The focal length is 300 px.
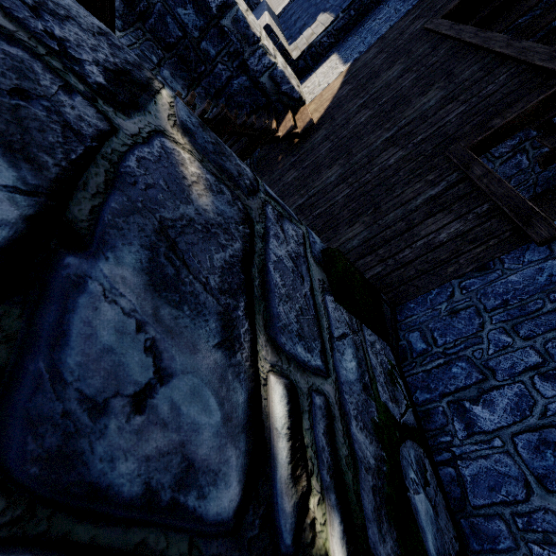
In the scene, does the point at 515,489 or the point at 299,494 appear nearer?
the point at 299,494

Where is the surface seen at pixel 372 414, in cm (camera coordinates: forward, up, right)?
(145, -66, 46)

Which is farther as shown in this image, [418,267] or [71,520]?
[418,267]

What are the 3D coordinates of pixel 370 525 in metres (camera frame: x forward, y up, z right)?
(1.02, -0.84, 0.32)

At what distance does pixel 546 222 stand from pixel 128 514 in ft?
9.01

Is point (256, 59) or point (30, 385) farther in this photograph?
point (256, 59)

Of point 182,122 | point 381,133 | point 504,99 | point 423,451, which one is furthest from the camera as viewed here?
point 381,133

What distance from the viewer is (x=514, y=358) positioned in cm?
183

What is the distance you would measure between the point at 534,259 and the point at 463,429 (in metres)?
1.26

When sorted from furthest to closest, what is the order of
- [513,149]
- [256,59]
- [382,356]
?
[513,149] → [256,59] → [382,356]

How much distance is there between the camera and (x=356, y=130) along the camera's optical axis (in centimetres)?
468

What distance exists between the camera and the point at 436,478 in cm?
168

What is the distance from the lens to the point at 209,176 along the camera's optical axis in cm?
140

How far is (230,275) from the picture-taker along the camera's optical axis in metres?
1.13

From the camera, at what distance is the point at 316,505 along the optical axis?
2.88 ft

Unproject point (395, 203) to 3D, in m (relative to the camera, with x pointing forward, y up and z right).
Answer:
(3.24, 0.80, 1.28)

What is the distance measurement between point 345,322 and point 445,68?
412 centimetres

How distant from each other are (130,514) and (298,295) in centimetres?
107

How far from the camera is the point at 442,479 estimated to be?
1761 mm

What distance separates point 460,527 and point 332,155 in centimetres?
458

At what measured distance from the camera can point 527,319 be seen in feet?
6.21

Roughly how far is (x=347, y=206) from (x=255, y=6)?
1616 cm

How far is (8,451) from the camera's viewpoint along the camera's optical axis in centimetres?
46
